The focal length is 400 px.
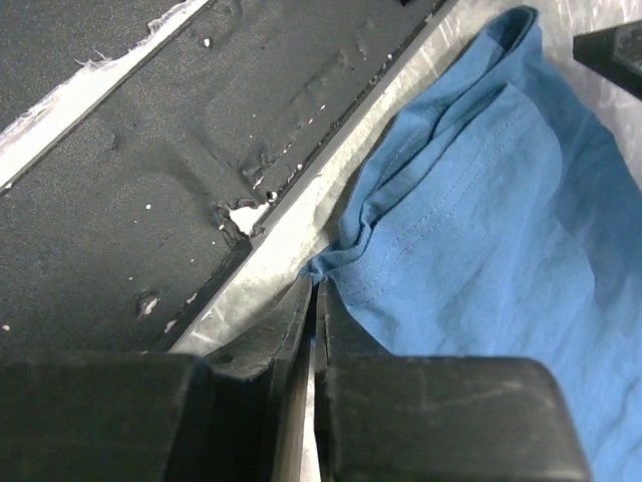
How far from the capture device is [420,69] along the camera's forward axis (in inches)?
7.02

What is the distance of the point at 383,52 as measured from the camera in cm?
16.6

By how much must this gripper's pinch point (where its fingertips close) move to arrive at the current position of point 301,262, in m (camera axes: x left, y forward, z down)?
(0.005, 0.003, -0.009)

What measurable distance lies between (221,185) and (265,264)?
33 mm

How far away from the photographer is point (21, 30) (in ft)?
0.338

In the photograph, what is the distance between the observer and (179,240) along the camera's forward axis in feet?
0.423

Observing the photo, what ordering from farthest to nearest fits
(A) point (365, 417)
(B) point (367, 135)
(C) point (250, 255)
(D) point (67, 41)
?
(B) point (367, 135) → (C) point (250, 255) → (D) point (67, 41) → (A) point (365, 417)

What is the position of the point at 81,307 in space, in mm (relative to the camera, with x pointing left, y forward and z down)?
(73, 116, 20)

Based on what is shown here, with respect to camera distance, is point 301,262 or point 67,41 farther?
point 301,262

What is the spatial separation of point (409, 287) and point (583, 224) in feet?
0.447

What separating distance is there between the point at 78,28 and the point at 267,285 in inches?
3.81

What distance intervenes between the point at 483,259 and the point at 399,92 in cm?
8.2

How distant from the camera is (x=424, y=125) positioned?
0.172 m

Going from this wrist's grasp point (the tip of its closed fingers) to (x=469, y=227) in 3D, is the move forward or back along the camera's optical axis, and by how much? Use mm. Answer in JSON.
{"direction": "forward", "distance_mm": 20}

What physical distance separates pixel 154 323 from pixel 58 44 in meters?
0.085

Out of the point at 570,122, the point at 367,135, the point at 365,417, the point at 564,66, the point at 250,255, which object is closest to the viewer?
the point at 365,417

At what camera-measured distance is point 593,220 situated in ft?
0.762

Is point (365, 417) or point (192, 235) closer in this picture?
point (365, 417)

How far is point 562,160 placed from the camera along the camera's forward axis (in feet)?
0.681

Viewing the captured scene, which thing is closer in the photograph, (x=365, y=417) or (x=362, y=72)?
(x=365, y=417)

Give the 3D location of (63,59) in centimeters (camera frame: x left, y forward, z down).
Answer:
(7.3, 10.8, -5.0)

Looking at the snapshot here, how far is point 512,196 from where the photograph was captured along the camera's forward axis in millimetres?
174

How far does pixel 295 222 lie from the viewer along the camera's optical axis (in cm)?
15.0

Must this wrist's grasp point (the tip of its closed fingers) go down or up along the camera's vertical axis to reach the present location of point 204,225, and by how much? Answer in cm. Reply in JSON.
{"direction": "up", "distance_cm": 2.3}

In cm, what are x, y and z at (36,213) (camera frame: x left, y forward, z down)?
(8.2, 10.9, -0.7)

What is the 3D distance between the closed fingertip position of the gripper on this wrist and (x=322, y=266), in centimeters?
0.9
